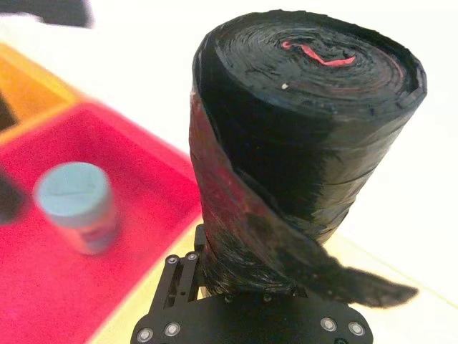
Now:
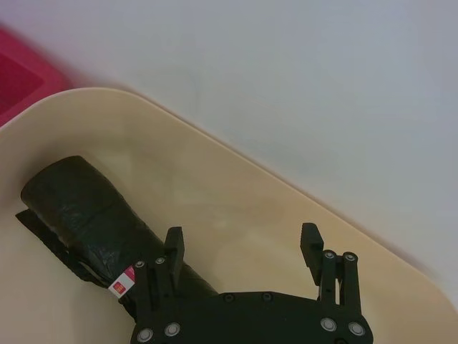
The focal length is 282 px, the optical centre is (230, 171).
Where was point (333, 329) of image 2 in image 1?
on the gripper
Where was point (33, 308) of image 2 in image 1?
out of view
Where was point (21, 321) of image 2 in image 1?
out of view
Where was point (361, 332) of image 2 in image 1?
on the gripper
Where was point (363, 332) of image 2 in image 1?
on the gripper
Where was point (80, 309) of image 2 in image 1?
out of view
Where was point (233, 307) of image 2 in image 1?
on the gripper
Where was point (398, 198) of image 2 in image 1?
out of view
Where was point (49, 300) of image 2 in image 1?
out of view
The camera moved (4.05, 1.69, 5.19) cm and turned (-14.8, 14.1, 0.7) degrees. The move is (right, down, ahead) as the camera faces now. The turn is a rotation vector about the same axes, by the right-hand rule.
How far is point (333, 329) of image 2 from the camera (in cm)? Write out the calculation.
Same point in image 1: it moves with the camera, so can't triangulate
Depth by eye ≈ 9.6 cm
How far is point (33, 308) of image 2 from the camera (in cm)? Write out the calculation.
Same point in image 1: out of view, so can't triangulate
Depth by eye ≈ 18.1 cm
